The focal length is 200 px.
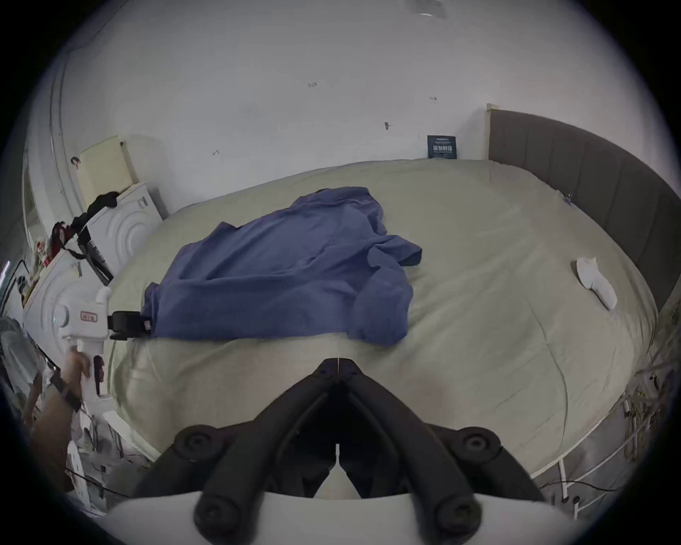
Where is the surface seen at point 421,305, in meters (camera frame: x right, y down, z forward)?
(0.108, 0.043, 0.254)

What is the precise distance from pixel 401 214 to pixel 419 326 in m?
0.287

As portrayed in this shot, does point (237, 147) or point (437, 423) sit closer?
point (437, 423)

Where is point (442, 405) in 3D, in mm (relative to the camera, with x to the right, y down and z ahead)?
(103, 134, 160)

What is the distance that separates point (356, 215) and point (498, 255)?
286mm

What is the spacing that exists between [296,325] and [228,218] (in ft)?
1.869

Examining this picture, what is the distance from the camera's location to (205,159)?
3.045 ft

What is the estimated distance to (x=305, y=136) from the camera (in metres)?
0.889

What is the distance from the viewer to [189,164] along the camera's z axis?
36.77 inches

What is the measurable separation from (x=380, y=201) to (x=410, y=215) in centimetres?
11.0

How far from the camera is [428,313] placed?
0.243m

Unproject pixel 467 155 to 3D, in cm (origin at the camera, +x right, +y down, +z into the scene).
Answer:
(74.0, -68.4, 89.2)

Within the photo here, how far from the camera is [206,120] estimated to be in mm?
768

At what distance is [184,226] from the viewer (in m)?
0.714

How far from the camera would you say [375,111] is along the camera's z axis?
794 millimetres

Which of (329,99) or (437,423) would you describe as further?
(329,99)

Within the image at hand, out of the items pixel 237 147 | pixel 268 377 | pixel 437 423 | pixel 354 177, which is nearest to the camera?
pixel 437 423

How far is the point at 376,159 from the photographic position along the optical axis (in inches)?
38.04

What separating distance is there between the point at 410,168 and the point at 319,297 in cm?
73.5

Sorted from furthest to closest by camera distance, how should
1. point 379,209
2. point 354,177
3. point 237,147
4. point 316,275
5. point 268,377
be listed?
point 237,147, point 354,177, point 379,209, point 316,275, point 268,377

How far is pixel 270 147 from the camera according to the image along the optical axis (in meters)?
0.920

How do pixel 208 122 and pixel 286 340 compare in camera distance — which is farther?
pixel 208 122

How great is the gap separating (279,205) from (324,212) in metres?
0.223
